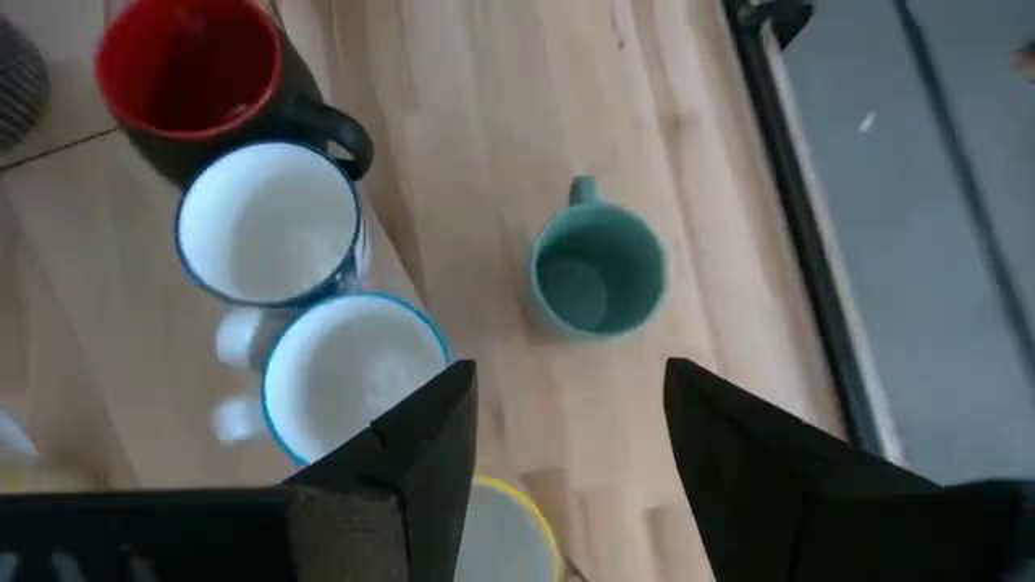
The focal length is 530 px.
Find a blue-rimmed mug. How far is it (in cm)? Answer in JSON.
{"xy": [358, 353], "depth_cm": 24.5}
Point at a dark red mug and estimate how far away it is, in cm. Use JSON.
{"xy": [206, 83], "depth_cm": 29.2}
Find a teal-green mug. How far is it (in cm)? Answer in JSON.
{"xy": [599, 256], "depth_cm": 40.1}
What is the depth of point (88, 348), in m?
0.318
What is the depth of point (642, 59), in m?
0.483
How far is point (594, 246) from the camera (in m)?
0.393
